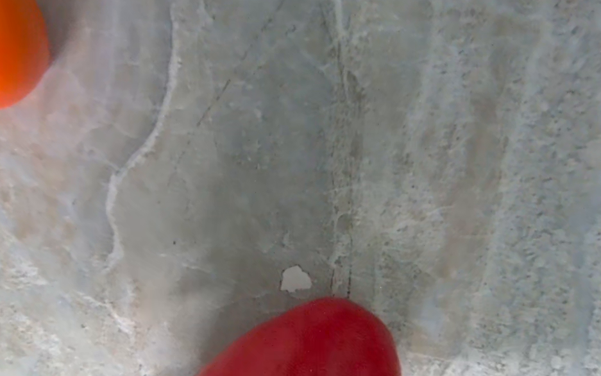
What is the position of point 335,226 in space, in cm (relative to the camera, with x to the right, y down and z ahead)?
(0.9, 1.1, 12.4)

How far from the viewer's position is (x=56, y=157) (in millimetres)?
128

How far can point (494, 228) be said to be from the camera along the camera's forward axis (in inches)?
4.78

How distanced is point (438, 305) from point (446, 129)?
0.045 metres

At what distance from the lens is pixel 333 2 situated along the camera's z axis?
12.5cm

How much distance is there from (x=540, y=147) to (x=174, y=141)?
0.098 metres

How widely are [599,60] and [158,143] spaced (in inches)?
4.60

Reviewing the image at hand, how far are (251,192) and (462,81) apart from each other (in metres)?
0.062

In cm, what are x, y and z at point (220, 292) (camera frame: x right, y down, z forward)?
(-2.4, 2.9, 12.5)

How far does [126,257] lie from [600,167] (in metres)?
0.131

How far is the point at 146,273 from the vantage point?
0.413 ft

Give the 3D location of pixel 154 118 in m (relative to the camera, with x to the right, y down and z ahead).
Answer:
(-0.043, -0.019, 0.127)

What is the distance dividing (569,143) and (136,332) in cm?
13.0

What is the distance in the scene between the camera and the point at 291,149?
125 millimetres

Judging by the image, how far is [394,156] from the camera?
123mm

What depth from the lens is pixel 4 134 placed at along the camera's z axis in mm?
129

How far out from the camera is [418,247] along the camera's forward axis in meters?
0.122

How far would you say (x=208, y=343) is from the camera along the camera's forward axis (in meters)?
0.124
